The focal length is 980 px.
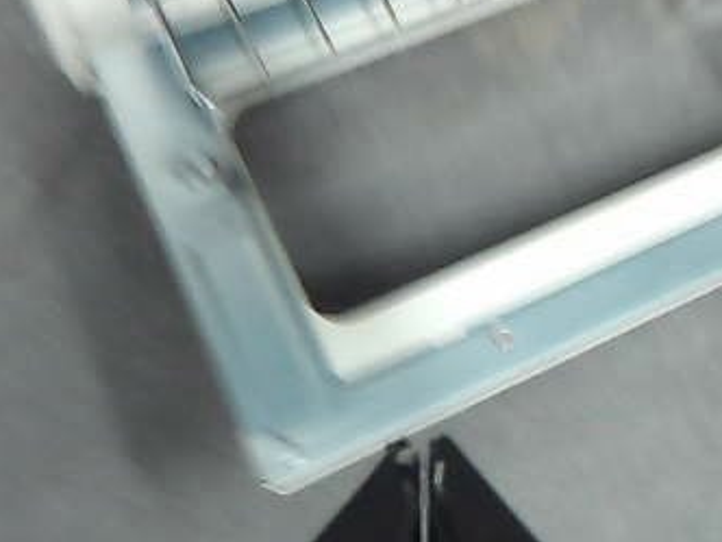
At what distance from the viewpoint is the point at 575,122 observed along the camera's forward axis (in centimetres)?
39.0

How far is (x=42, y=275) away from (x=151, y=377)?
0.055m

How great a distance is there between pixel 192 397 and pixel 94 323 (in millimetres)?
44

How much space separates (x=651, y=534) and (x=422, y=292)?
0.386 ft

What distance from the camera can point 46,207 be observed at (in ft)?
1.214

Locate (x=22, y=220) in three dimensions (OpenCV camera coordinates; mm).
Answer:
(-122, -18, 368)

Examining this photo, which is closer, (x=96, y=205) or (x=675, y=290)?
(x=675, y=290)

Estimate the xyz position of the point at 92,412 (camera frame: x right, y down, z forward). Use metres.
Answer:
(-0.091, 0.048, 0.348)

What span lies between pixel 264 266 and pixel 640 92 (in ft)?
0.582

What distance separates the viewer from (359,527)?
0.317 ft

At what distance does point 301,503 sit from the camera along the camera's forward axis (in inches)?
13.42

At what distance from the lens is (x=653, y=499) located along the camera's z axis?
13.62 inches

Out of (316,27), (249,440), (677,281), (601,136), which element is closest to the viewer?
(249,440)

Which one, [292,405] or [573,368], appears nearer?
[292,405]

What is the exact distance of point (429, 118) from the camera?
388 millimetres

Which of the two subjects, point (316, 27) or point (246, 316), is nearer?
point (246, 316)

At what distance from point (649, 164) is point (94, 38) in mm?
212

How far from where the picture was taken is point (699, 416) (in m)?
0.355

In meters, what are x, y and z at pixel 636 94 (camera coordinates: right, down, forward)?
(0.112, -0.072, 0.395)

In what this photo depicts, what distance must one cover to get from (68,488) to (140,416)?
0.032m

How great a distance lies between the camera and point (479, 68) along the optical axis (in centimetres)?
39.6

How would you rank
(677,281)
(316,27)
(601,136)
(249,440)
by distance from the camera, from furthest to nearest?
(601,136) > (316,27) > (677,281) > (249,440)

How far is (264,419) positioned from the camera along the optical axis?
1.009ft
